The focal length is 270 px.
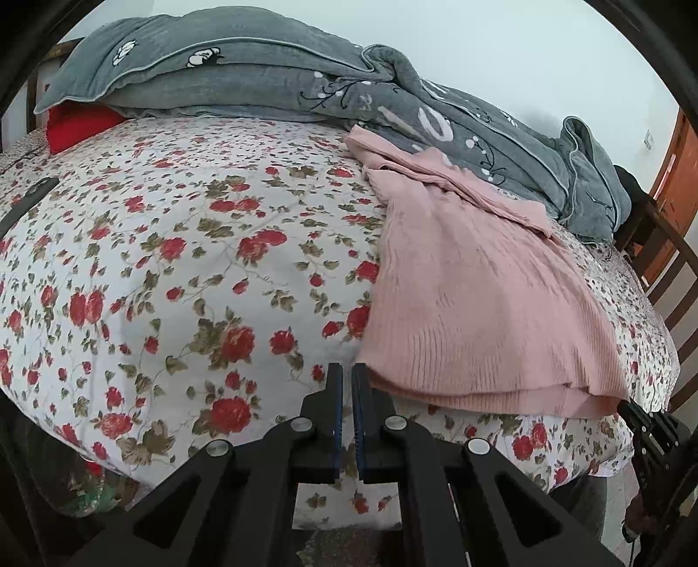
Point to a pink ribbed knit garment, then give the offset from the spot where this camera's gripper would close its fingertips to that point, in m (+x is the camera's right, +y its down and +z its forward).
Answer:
(471, 305), offset (0.086, -0.033, 0.036)

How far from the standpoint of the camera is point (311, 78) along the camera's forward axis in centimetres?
38.9

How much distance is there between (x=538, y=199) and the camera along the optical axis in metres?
0.54

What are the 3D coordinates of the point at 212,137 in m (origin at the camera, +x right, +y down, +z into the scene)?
(-0.204, -0.254, 0.319)

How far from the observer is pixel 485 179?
1.686ft

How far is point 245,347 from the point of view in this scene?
0.440ft

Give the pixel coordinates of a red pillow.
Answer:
(79, 127)

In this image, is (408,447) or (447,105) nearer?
(408,447)

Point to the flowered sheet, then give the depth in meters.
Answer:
(175, 262), 0.142 meters

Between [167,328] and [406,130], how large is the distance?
55.2 centimetres

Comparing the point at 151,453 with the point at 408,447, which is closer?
the point at 408,447

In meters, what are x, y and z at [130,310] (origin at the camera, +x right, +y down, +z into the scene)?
(-0.127, 0.005, 0.121)

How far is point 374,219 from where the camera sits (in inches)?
9.04

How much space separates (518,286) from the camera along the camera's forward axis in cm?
19.9

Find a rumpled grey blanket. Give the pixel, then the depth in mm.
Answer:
(306, 83), 393 mm

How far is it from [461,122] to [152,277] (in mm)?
630

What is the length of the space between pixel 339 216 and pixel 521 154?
568mm

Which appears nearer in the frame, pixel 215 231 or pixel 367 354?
pixel 367 354

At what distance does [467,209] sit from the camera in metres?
0.30

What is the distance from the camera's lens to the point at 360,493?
115 mm

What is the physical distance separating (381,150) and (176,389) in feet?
1.18
